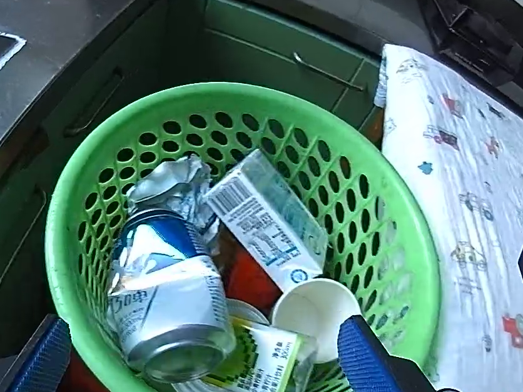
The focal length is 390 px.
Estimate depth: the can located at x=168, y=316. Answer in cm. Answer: 21.0 centimeters
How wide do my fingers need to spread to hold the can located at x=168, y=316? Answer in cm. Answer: 7.3 centimeters
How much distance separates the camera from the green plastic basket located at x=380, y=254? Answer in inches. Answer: 11.7 inches
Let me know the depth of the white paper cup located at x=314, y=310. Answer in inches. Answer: 11.6 inches
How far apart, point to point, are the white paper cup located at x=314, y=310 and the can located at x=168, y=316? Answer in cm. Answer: 13.8 centimeters
